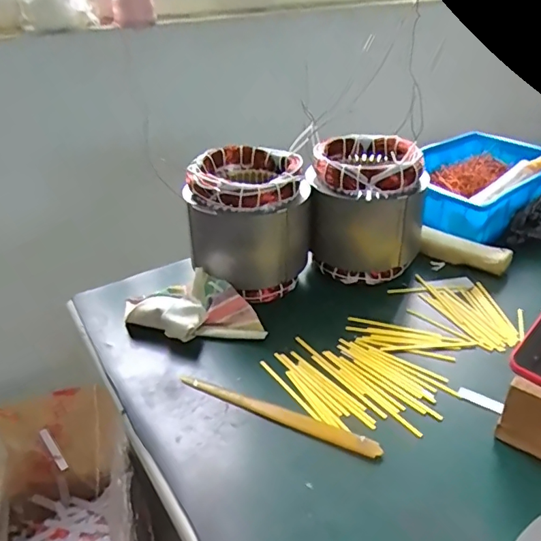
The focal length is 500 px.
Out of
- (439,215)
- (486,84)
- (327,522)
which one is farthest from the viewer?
(486,84)

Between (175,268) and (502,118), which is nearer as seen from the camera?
(175,268)

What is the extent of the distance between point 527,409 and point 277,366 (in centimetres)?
24.1

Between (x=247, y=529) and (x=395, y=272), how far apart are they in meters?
0.379

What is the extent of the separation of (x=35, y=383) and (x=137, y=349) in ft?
2.000

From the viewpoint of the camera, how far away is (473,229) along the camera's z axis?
693 mm

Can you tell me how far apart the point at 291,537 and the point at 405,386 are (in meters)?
0.193

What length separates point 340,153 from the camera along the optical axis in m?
0.684

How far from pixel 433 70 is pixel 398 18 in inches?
7.47

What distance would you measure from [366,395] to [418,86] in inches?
47.54

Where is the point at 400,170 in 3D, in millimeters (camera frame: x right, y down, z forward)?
(154, -118, 592)

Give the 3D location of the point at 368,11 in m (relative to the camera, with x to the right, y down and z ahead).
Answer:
(0.259, -0.679, 1.314)

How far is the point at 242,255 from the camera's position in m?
0.608

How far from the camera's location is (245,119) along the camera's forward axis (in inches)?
58.29

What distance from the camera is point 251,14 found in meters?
1.213

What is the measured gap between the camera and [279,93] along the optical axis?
1538mm

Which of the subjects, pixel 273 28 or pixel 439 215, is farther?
pixel 273 28

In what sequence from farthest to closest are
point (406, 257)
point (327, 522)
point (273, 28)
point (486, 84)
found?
point (486, 84), point (273, 28), point (406, 257), point (327, 522)

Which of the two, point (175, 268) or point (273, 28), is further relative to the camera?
point (273, 28)

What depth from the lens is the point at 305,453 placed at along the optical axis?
0.453 metres

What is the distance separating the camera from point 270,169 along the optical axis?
2.222 feet

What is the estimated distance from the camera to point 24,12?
0.983 metres

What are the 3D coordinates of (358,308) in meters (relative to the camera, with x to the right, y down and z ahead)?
(0.109, 0.048, 0.625)
